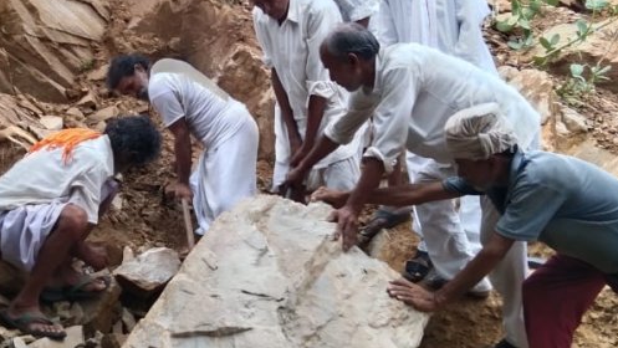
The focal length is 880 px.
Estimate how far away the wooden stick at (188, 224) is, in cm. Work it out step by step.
Edge pixels: (182, 196), (190, 251)
Physical size ≈ 32.9 cm
Size in the image = sqrt((190 - 182)^2 + (251 - 196)^2) = 56 px
Distance from the camera = focal length * physical size / size in the image = 880 * 32.9 / 56 = 517.0 cm
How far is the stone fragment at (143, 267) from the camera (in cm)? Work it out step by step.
Edge pixels: (122, 283), (180, 257)
Physical size ≈ 34.1 cm
Size in the image = sqrt((180 - 122)^2 + (283 - 257)^2) = 64 px
Distance from the camera = focal length * physical size / size in the image = 880 * 34.1 / 64 = 468.9 cm
